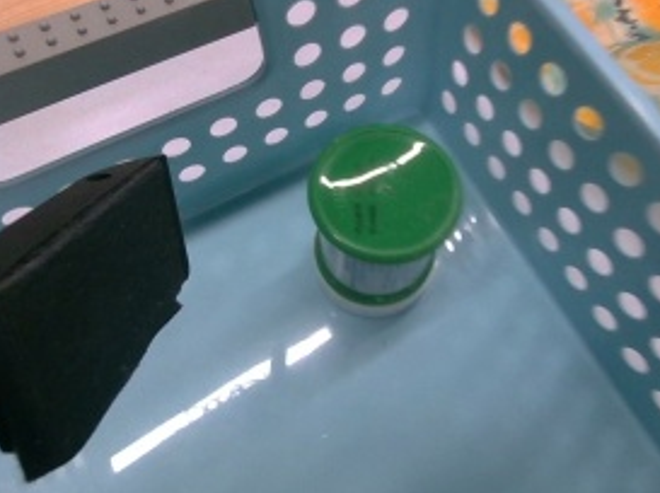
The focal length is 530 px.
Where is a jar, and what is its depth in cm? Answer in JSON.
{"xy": [380, 216], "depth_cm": 13.2}
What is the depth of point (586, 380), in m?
0.18
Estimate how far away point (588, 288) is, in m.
0.16
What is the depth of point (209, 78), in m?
0.15
